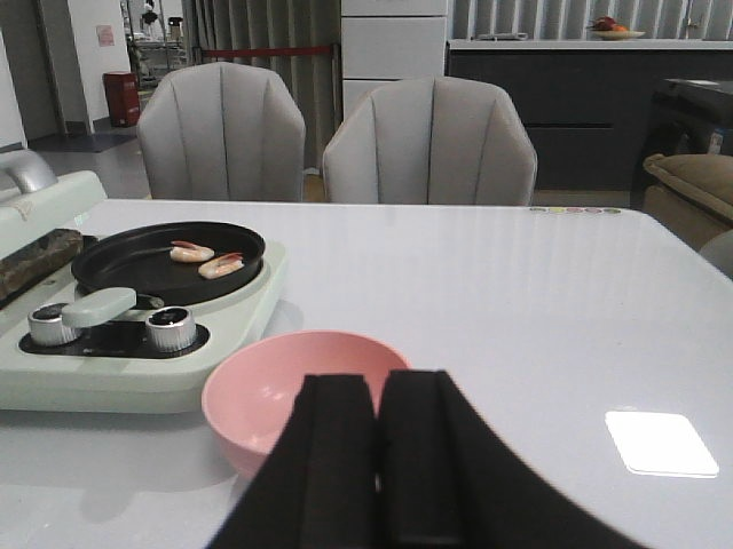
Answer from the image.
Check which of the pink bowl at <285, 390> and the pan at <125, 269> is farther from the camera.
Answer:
The pan.
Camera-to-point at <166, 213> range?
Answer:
Approximately 88.1 cm.
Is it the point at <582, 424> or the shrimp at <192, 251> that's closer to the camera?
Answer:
The point at <582, 424>.
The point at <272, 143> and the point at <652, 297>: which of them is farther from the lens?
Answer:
The point at <272, 143>.
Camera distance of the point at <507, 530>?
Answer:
Approximately 6.7 cm.
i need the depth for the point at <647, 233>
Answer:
Approximately 77.6 cm.
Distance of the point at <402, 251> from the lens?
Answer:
Approximately 72.4 cm.
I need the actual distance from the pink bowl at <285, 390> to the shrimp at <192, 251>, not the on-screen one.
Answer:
Approximately 21.9 cm.
